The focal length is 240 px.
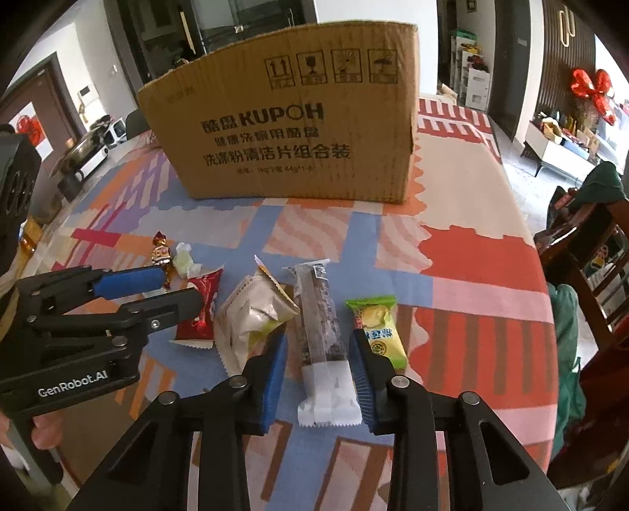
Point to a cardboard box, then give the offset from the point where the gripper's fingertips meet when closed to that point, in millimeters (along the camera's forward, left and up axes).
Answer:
(291, 130), offset (25, 21, 139)

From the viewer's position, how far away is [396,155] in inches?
6.07

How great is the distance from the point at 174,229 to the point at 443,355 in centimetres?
26.7

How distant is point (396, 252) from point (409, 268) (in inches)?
0.62

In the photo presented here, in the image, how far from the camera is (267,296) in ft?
0.408

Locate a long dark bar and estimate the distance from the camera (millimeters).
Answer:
[320, 334], 128 millimeters

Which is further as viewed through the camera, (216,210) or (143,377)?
(216,210)

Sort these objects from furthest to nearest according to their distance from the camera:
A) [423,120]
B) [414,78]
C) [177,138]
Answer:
1. [423,120]
2. [177,138]
3. [414,78]

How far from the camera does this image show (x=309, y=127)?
150 millimetres

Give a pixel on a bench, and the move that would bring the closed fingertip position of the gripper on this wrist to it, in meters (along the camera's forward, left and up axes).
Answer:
[464,252], offset (0.032, -0.111, 0.051)

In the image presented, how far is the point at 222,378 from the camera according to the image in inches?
5.28

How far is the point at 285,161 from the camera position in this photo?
0.182 m

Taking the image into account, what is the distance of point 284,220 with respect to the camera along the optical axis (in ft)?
0.672

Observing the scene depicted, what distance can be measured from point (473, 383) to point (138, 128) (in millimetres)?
1286

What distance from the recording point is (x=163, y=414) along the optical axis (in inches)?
2.15

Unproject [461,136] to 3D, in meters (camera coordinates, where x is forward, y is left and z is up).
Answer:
(0.268, -0.208, 0.195)

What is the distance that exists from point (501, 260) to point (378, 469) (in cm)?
17.0

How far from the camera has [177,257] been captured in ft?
0.612

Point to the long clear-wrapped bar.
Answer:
(320, 315)

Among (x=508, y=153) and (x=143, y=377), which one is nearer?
(x=143, y=377)

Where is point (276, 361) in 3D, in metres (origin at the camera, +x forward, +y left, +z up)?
(0.091, 0.017, -0.036)
